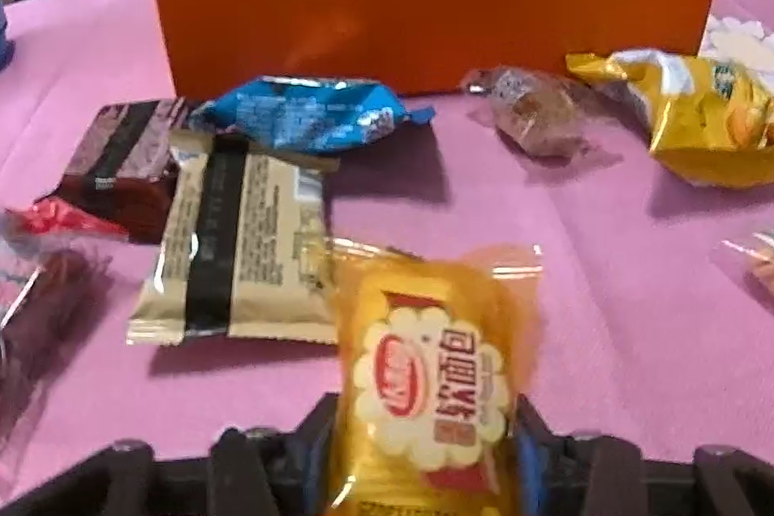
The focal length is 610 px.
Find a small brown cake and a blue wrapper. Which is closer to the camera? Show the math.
Small brown cake: pixel (533, 111), depth ≈ 25.1 cm
Blue wrapper: pixel (314, 111), depth ≈ 22.3 cm
Compare the depths: 22.3 < 25.1
Closer to the camera: blue wrapper
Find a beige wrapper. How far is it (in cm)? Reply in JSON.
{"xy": [241, 250], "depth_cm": 19.0}
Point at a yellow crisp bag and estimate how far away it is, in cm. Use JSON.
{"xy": [711, 120], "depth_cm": 23.1}
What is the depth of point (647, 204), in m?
0.246
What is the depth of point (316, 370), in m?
0.183
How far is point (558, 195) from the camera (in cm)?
24.8
